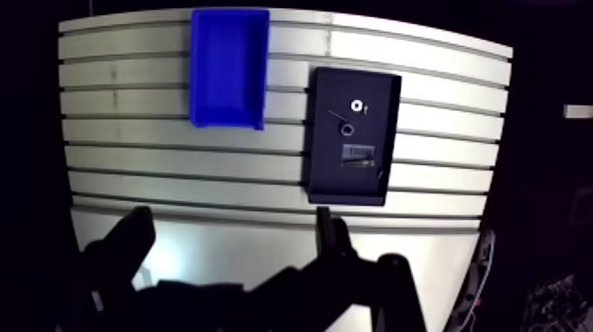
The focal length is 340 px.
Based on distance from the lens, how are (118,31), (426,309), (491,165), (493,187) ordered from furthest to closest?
(493,187)
(426,309)
(491,165)
(118,31)

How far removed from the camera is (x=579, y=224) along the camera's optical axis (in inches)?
64.67

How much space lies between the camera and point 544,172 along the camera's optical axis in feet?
4.960

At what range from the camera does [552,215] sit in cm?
160.7

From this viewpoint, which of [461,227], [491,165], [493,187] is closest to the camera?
[491,165]

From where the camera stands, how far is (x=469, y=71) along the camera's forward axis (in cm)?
48.6

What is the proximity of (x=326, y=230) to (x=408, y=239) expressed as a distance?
49.2cm

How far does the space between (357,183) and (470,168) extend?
0.215m

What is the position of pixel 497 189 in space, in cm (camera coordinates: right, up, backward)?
(106.5, -7.4, -153.2)

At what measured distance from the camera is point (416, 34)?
1.539 ft

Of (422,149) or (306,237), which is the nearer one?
(422,149)

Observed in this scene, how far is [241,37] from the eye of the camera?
0.469 metres

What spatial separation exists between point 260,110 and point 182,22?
0.198m

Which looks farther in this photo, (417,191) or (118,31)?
(417,191)

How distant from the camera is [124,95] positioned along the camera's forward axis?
49.5cm

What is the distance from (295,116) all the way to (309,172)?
89 millimetres

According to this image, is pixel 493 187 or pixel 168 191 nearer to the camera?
pixel 168 191

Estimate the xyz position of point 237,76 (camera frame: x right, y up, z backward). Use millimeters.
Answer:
(-83, 148, -488)

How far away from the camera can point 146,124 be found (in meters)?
0.513

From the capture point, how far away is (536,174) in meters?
1.514

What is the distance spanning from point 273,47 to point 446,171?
1.163ft

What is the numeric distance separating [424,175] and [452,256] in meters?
0.185

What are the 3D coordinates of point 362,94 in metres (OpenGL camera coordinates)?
(0.105, 0.123, -0.496)
